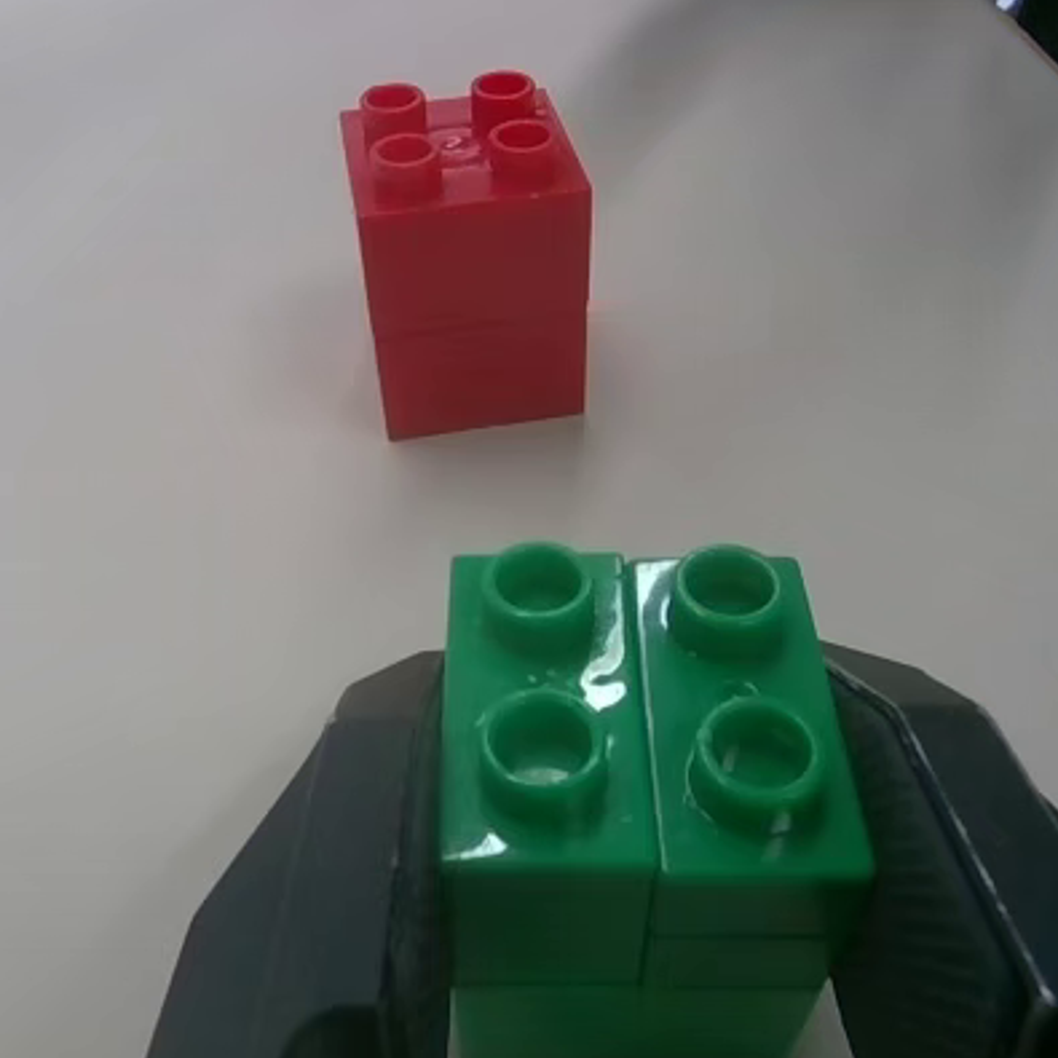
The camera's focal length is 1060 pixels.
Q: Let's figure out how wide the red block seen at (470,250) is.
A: around 3.2 centimeters
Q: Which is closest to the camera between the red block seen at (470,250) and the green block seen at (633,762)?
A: the green block
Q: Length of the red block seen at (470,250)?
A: around 5.0 centimeters
